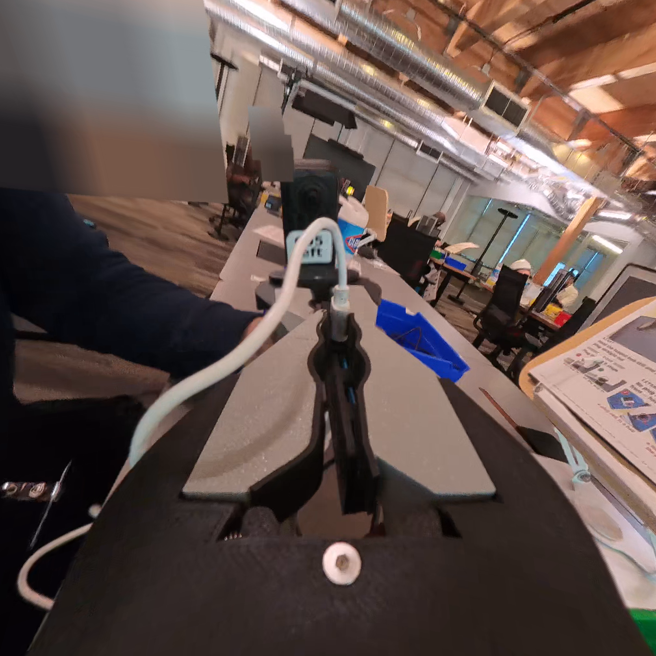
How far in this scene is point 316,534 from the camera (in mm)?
253

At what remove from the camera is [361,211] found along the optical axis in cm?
86.2

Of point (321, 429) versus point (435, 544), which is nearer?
point (435, 544)

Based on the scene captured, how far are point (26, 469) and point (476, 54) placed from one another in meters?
6.159

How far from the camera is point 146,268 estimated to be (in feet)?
7.884

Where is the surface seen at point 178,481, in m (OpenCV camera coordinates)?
(-0.031, 0.032, 0.065)

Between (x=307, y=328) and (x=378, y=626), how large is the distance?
8.9 centimetres

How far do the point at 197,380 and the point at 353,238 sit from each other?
83.7cm

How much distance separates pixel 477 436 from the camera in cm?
7.4

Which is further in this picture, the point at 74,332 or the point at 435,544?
the point at 74,332

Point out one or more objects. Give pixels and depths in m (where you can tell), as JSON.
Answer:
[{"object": "hub", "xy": [350, 409]}, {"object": "blue bin", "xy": [416, 344]}, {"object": "plug", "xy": [340, 307], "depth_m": 0.136}, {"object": "white cable", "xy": [207, 373]}]

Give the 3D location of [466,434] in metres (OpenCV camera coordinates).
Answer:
(0.034, 0.026, 0.074)

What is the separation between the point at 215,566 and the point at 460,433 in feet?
0.188

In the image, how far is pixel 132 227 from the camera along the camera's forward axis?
3053mm

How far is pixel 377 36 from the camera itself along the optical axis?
3846 millimetres

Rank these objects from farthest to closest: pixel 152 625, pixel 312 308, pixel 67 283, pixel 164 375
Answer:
pixel 164 375 > pixel 67 283 > pixel 312 308 > pixel 152 625

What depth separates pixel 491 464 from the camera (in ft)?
0.218

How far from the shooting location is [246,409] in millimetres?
83
